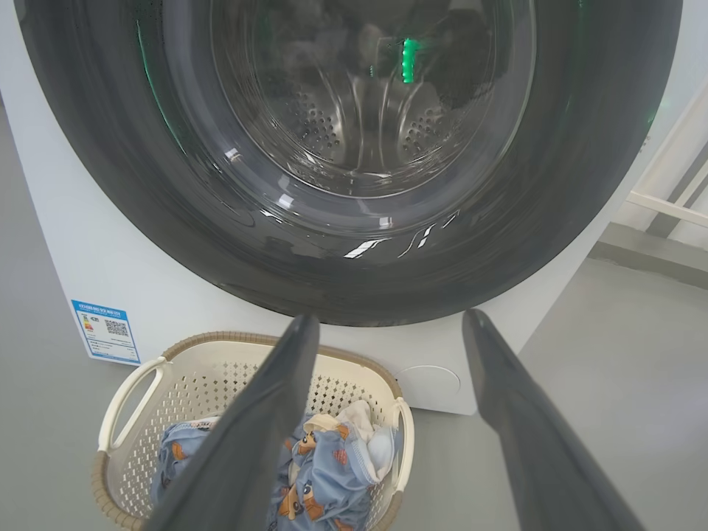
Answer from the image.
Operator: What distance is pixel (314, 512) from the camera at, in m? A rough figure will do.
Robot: 0.37m
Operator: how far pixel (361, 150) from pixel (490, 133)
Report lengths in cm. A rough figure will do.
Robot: 13cm
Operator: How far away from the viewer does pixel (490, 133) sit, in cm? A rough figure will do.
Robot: 32cm
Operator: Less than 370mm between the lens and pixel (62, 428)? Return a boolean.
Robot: False
